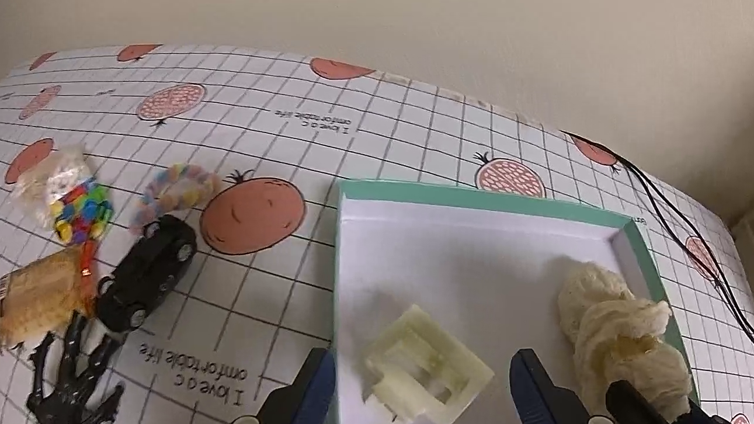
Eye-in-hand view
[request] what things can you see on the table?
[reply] a toy car, a beaded band, a packaged snack, a bag with colorful bits, a black claw-like thing, a green-edged tray, a pale blocky object, a crumpled cream bundle and black cables
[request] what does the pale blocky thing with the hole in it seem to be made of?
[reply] it looks like it's made of plastic.
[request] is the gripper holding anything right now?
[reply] no, it looks empty
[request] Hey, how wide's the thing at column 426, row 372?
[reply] 0.052m
